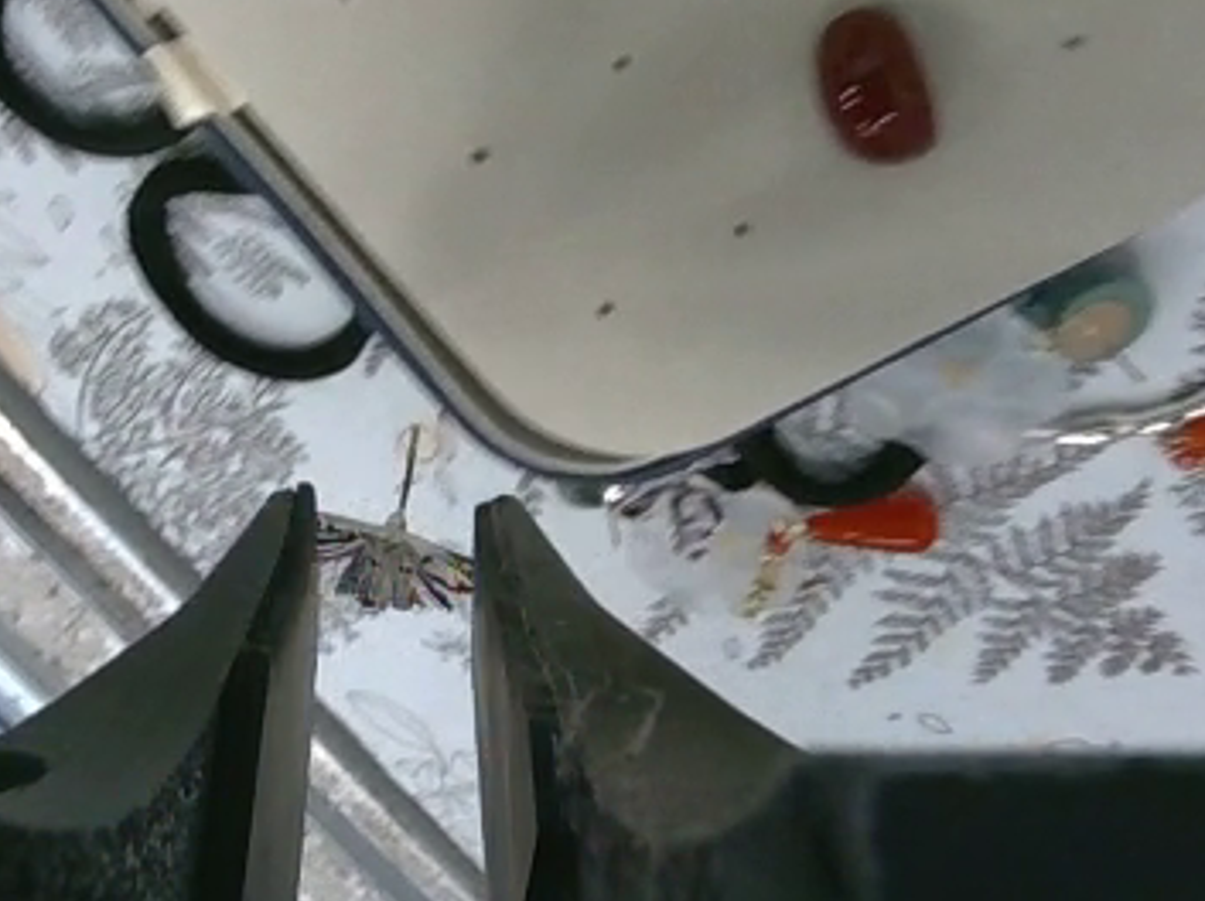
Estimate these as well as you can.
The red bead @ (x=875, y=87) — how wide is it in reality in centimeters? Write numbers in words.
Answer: One centimetre
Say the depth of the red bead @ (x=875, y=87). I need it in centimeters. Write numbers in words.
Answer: Fourteen centimetres
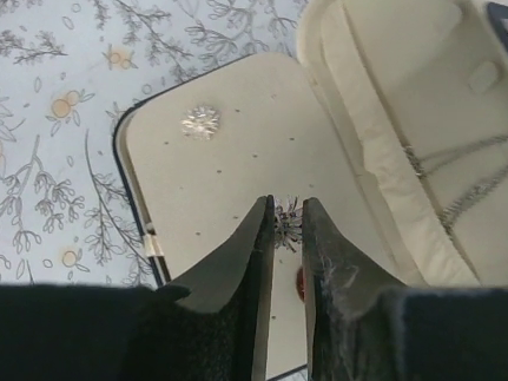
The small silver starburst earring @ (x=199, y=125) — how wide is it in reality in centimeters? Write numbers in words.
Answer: Two centimetres
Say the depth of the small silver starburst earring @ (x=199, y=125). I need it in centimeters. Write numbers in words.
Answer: Twenty-four centimetres
